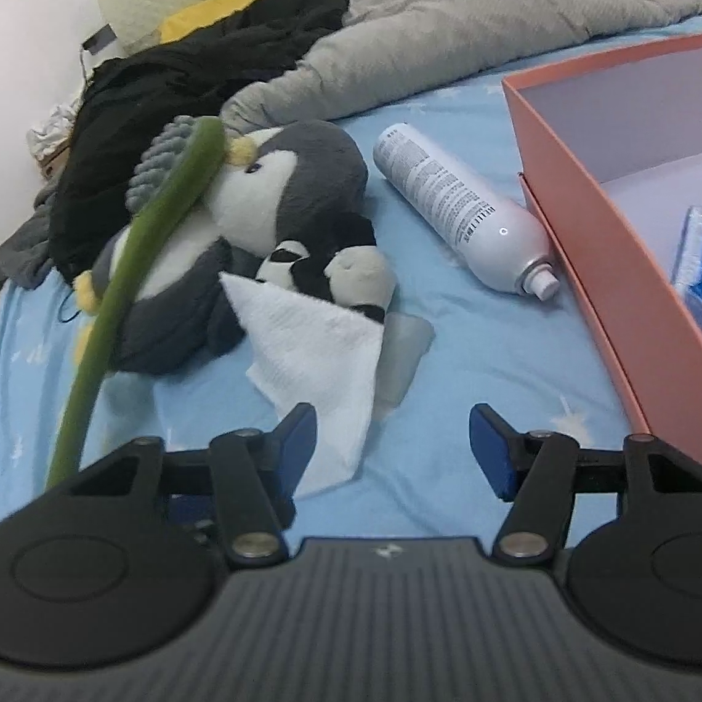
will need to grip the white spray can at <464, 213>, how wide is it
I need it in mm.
53 mm
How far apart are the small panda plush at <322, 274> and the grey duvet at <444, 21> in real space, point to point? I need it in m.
0.387 m
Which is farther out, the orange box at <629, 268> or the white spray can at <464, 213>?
the white spray can
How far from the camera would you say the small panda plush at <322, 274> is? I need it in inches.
13.2 in
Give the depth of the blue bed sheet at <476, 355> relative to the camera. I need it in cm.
29.7 cm
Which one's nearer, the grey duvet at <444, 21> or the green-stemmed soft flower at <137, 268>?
the green-stemmed soft flower
